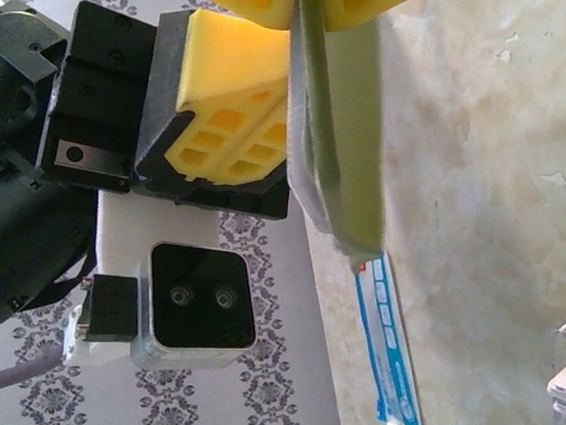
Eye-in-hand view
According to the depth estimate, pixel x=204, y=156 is 17.7 cm from the camera.
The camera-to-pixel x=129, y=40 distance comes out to 19.4 cm.
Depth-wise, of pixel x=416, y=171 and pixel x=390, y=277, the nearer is pixel x=416, y=171.
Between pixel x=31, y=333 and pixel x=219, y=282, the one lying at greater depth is pixel x=31, y=333.
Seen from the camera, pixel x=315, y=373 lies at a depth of 72.7 cm.
